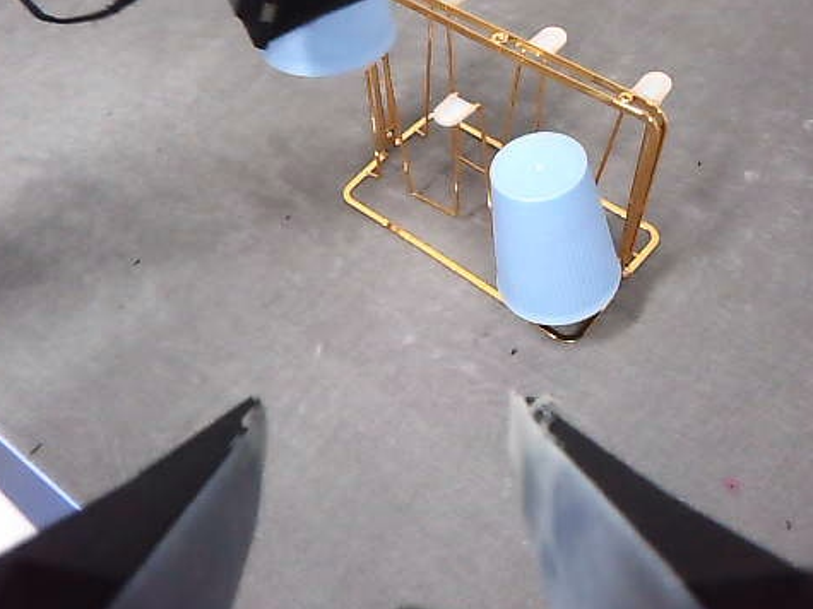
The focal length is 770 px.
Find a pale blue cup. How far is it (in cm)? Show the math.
Position in the image: (557, 269)
Edges: (494, 245), (603, 213)
Apparent size = √((603 - 494)² + (245 - 213)²) = 114 px
Actual size ≈ 6.6 cm
Distance from the camera = focal length · actual size / apparent size = 770 · 6.6 / 114 = 44.6 cm
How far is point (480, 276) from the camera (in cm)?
57.5
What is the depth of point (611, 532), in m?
0.091
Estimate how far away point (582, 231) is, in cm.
45.1
